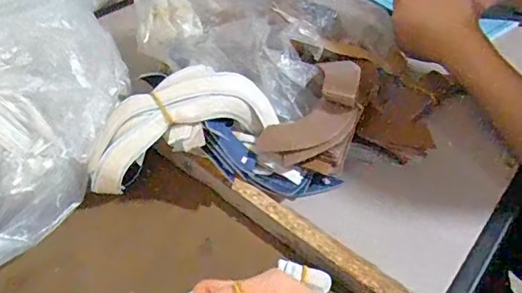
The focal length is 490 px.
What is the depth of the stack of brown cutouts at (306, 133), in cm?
47.7
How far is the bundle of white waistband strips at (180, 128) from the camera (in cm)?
45.0
